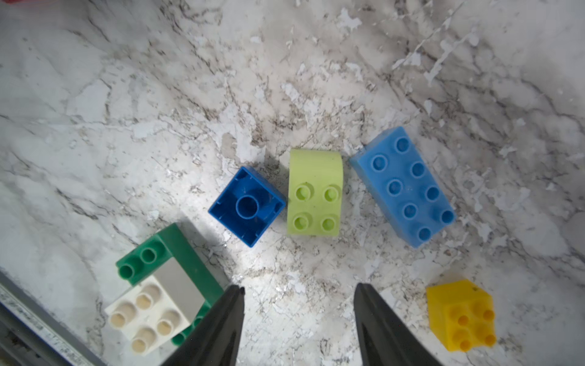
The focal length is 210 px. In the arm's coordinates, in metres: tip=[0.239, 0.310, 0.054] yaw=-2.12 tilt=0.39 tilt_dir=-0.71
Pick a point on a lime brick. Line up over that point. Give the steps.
Lime brick: at (315, 179)
Spot straight below the gripper: (290, 253)
Gap right in the picture: about 0.013 m
Gap up in the picture: about 0.050 m
Picture right, in the arm's axes = (cos(yaw), sin(yaw)) = (cos(-2.12), sin(-2.12)) = (-0.522, -0.853)
Picture up, in the arm's axes = (-sin(yaw), cos(yaw)) = (0.853, -0.522)
Move = gap right * picture right + gap up * picture up = 0.013 * (-0.522, -0.853) + 0.050 * (0.853, -0.522) = (0.036, -0.037) m
Target = tip + move = (0.239, 0.310) + (0.036, -0.037) = (0.275, 0.273) m
Length of the move = sqrt(0.036^2 + (-0.037)^2) = 0.052 m
Lined up already (within 0.02 m)? 0.052 >= 0.02, so no
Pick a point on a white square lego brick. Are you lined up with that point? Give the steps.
White square lego brick: at (157, 308)
Spot straight below the gripper: (290, 253)
Gap right in the picture: about -0.070 m
Gap up in the picture: about -0.011 m
Picture right, in the arm's axes = (cos(yaw), sin(yaw)) = (cos(-2.12), sin(-2.12)) = (-0.522, -0.853)
Picture up, in the arm's axes = (-sin(yaw), cos(yaw)) = (0.853, -0.522)
Move = gap right * picture right + gap up * picture up = -0.070 * (-0.522, -0.853) + (-0.011) * (0.853, -0.522) = (0.027, 0.065) m
Target = tip + move = (0.239, 0.310) + (0.027, 0.065) = (0.266, 0.375) m
Length of the move = sqrt(0.027^2 + 0.065^2) = 0.070 m
Lined up (within 0.02 m)? 0.070 >= 0.02, so no
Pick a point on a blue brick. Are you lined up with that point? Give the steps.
Blue brick: at (391, 168)
Spot straight below the gripper: (290, 253)
Gap right in the picture: about 0.057 m
Gap up in the picture: about 0.056 m
Picture right, in the arm's axes = (cos(yaw), sin(yaw)) = (cos(-2.12), sin(-2.12)) = (-0.522, -0.853)
Picture up, in the arm's axes = (-sin(yaw), cos(yaw)) = (0.853, -0.522)
Move = gap right * picture right + gap up * picture up = 0.057 * (-0.522, -0.853) + 0.056 * (0.853, -0.522) = (0.018, -0.078) m
Target = tip + move = (0.239, 0.310) + (0.018, -0.078) = (0.257, 0.232) m
Length of the move = sqrt(0.018^2 + (-0.078)^2) = 0.080 m
Lined up (within 0.02 m)? 0.080 >= 0.02, so no
